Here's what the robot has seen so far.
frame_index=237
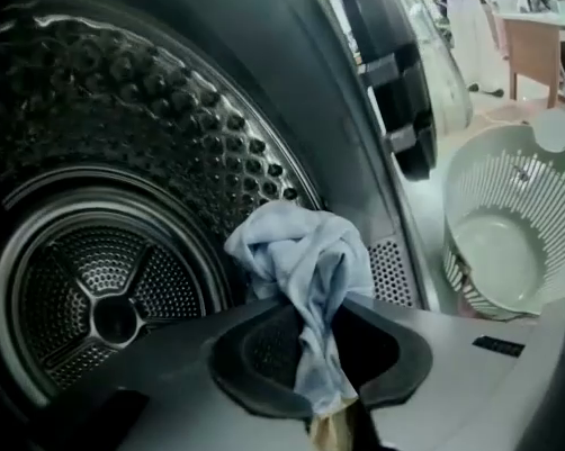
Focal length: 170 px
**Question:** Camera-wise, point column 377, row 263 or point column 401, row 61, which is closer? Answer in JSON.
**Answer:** {"value": "point column 401, row 61"}

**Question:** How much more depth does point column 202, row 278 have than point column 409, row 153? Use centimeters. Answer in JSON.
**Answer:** {"value_cm": 26.4}

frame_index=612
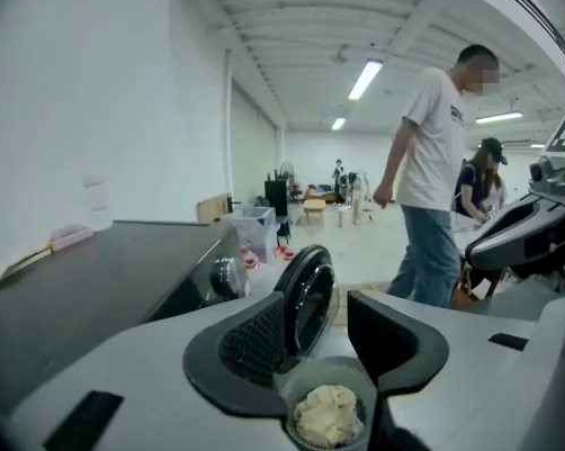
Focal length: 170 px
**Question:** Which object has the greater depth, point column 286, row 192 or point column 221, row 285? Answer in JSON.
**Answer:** {"value": "point column 286, row 192"}

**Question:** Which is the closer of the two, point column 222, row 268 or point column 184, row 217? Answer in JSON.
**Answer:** {"value": "point column 222, row 268"}

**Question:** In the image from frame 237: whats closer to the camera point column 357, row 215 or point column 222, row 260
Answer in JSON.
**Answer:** {"value": "point column 357, row 215"}

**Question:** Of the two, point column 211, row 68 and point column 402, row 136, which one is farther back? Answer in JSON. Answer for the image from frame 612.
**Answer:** {"value": "point column 211, row 68"}

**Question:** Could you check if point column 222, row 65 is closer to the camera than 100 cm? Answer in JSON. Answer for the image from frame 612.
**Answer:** {"value": false}

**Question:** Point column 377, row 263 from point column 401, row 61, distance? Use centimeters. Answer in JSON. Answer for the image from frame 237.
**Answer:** {"value_cm": 20.1}

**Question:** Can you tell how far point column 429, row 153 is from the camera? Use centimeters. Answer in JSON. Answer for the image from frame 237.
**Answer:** {"value_cm": 15.2}

